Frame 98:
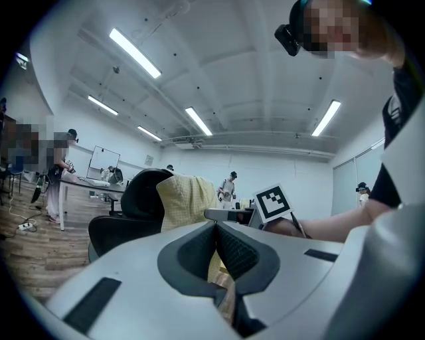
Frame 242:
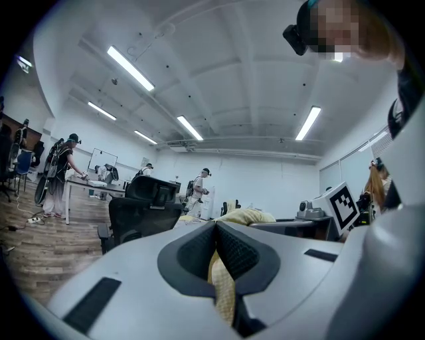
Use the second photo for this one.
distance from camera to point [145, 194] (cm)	56
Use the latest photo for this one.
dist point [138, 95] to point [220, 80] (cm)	267
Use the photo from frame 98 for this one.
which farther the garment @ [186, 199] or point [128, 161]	point [128, 161]
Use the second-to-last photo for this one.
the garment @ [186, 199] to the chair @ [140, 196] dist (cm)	15
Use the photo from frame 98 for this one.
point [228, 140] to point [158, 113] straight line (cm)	330
